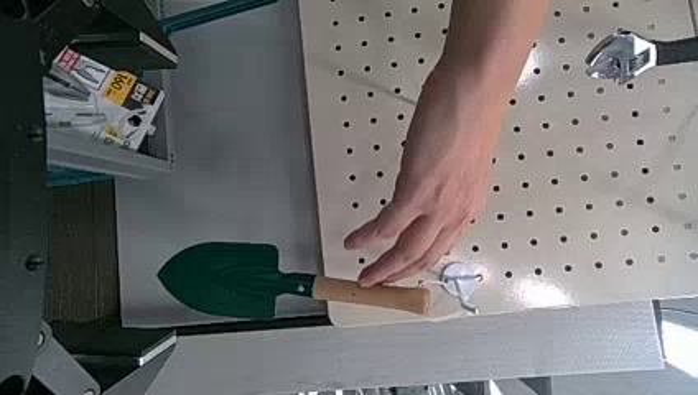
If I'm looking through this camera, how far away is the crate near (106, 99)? Around 267 mm.
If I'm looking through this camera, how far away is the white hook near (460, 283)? Around 352 mm.
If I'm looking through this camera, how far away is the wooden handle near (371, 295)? Around 274 mm.
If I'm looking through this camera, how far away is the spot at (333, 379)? Around 391 mm.
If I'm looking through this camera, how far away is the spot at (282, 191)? Around 412 mm.
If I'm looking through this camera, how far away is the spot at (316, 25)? Around 393 mm.
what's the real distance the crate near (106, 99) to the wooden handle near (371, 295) Around 251 mm.
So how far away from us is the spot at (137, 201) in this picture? Around 432 mm.
